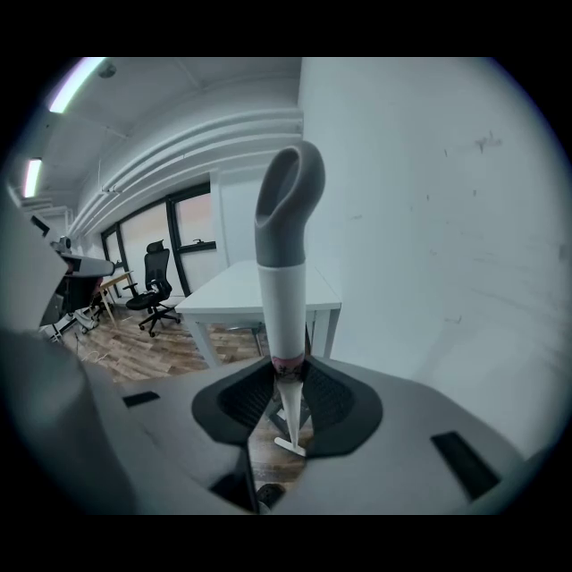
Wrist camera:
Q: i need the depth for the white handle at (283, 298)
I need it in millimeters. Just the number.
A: 69
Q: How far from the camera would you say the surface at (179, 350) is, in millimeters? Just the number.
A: 1124
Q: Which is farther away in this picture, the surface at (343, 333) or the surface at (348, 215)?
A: surface at (343, 333)
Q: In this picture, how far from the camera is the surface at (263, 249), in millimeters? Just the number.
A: 61
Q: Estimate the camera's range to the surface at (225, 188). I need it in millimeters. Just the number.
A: 1288
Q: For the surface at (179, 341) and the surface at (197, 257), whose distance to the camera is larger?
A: surface at (197, 257)
